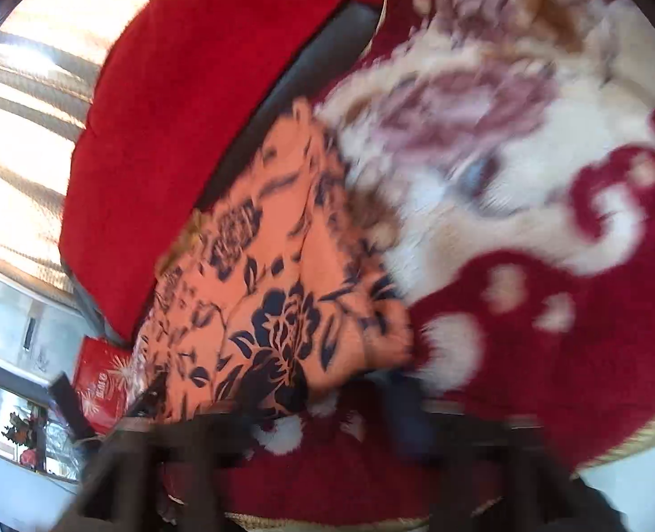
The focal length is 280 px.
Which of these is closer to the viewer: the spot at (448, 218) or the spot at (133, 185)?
the spot at (448, 218)
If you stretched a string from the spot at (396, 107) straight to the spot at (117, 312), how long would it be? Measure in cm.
95.8 cm
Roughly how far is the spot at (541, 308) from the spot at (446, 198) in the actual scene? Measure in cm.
8.3 cm
